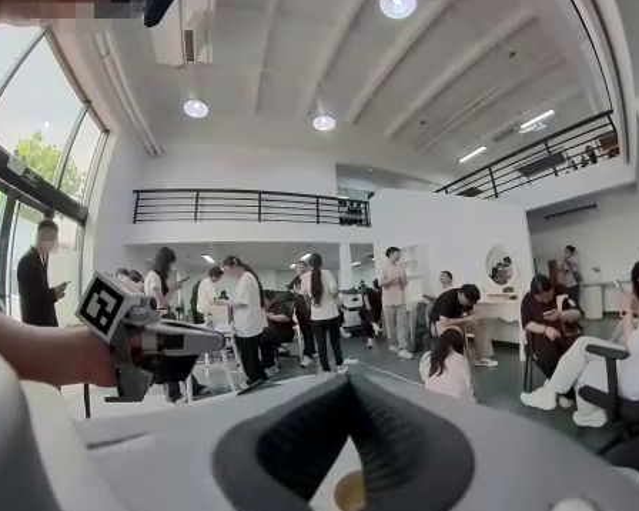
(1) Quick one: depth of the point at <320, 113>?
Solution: 6.264 metres
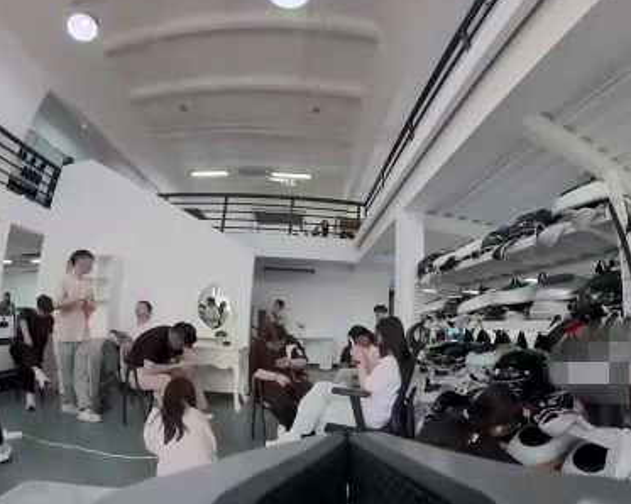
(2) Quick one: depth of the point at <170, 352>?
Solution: 2.269 metres
